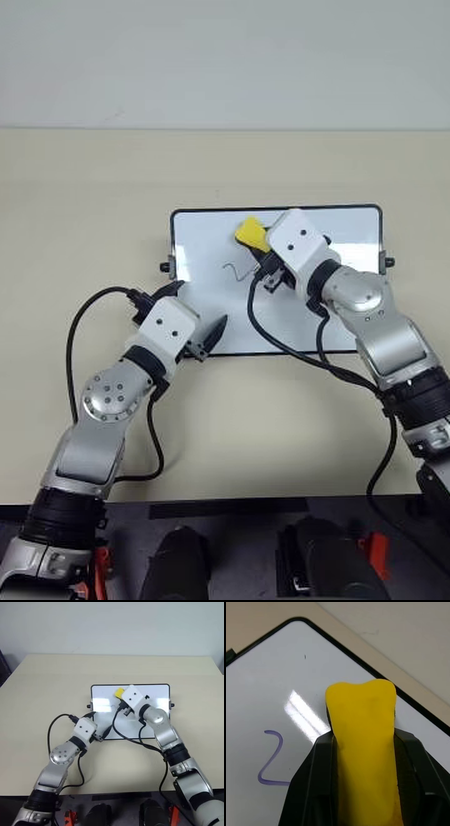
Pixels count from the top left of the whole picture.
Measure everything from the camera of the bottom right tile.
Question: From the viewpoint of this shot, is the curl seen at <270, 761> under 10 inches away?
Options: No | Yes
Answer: Yes

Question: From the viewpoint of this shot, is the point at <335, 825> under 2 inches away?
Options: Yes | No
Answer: No

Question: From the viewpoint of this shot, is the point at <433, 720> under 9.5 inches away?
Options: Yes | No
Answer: Yes

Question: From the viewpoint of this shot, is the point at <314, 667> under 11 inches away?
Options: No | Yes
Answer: Yes

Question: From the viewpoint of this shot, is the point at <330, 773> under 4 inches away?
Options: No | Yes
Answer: Yes

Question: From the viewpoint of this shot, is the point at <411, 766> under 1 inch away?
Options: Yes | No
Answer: No

